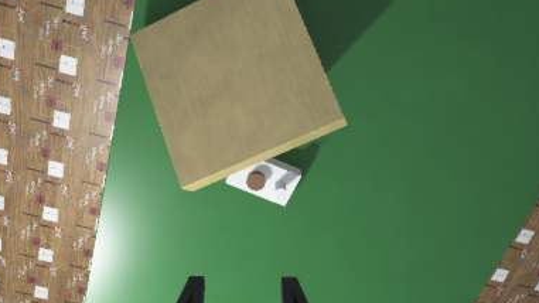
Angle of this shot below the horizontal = 65°
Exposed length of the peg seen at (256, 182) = 0.9 centimeters
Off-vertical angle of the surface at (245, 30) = 52°
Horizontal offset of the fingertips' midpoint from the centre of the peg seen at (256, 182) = 21.0 centimeters
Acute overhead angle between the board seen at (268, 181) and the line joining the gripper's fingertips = 24°
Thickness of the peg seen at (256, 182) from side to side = 2.4 centimeters
